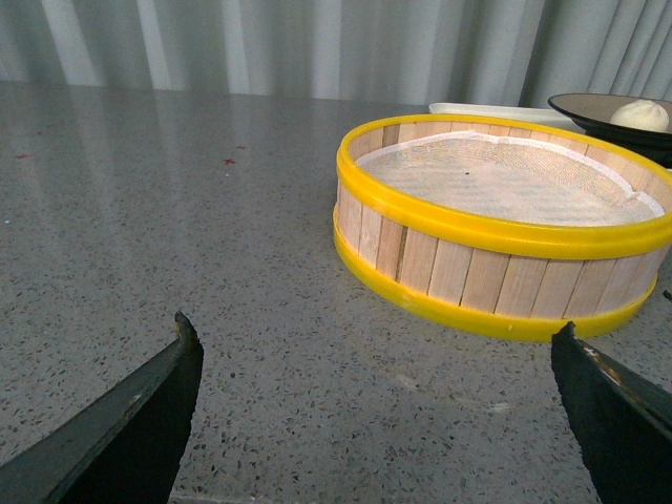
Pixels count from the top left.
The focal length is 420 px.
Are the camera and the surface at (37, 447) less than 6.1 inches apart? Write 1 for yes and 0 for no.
1
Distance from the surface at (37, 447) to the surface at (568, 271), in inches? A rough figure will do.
8
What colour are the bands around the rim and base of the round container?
Bright yellow
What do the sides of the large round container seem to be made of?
They seem to be made of upright strips of light wood or bamboo.
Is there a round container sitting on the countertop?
Yes, a round container is sitting on the right side of the countertop.
